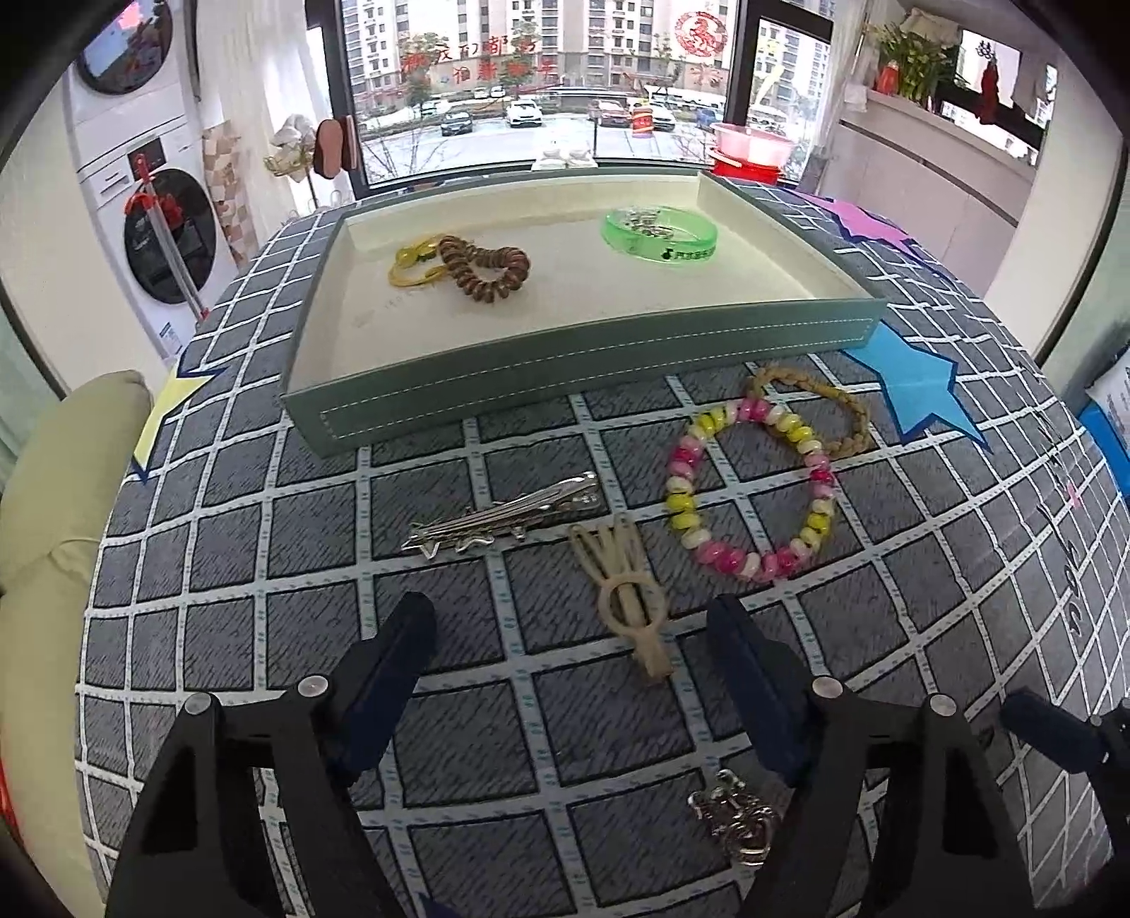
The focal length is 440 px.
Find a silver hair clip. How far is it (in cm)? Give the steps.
Position in the image: (512, 517)
Edges: (402, 550), (595, 493)
Size in pixels = √((595 − 402)² + (550 − 493)²) = 201 px
True size ≈ 6.5 cm
Distance = focal length × true size ÷ size in pixels = 440 × 6.5 ÷ 201 = 14.2 cm
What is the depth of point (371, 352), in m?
0.185
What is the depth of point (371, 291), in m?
0.219
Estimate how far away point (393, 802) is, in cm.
8.8
